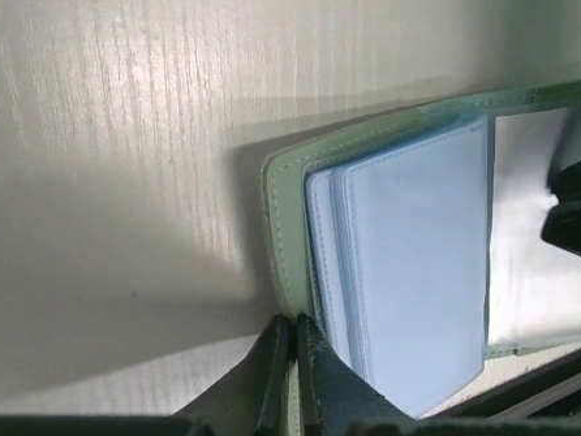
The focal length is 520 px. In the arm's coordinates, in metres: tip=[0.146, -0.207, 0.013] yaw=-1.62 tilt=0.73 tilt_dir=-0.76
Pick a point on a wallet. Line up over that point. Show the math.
Wallet: pixel (508, 294)
Spot straight below the gripper: (272, 320)
Offset right in the image ~ 0.084 m
Offset up in the image ~ -0.004 m
Image right, in the arm's axes = (cos(yaw), sin(yaw)) = (cos(-1.62), sin(-1.62)) = (-0.049, -0.999)
Image up, in the arm's axes = (-sin(yaw), cos(yaw)) = (0.999, -0.049)
Move = offset right * image right + offset up * image up = 0.084 * (-0.049, -0.999) + (-0.004) * (0.999, -0.049) = (-0.008, -0.084) m
New position = tip + move = (0.146, -0.207) + (-0.008, -0.084) = (0.138, -0.291) m
Length of the move = sqrt((-0.008)**2 + (-0.084)**2) = 0.084 m
Lined up already (within 0.02 m)? 0.084 >= 0.02, so no
